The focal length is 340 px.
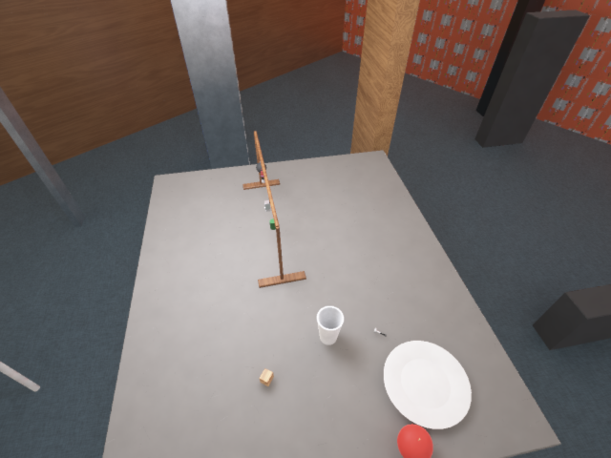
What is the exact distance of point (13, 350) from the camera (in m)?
1.758

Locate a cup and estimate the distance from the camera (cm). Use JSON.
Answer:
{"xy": [329, 322], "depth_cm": 100.5}

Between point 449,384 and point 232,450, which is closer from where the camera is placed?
point 232,450

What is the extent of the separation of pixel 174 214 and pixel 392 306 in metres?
0.910

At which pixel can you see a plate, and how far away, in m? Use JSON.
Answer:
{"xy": [427, 385], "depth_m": 0.919}

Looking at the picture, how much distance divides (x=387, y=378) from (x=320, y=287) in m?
0.344

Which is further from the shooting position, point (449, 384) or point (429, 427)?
point (449, 384)

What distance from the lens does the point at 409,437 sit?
0.778 meters

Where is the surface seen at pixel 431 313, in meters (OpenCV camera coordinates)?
(0.393, 0.264, 1.071)

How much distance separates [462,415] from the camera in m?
0.857

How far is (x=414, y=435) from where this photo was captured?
778 millimetres

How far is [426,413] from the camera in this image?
867 mm

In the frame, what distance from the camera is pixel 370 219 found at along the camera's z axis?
1.355 m

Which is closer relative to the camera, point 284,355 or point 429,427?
point 429,427

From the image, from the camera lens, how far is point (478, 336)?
3.343ft

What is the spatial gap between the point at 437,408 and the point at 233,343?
1.901 feet

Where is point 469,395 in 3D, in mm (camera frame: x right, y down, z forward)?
(426, 433, 890)

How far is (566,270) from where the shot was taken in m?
2.107

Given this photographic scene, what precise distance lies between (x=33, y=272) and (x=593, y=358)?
10.386 ft
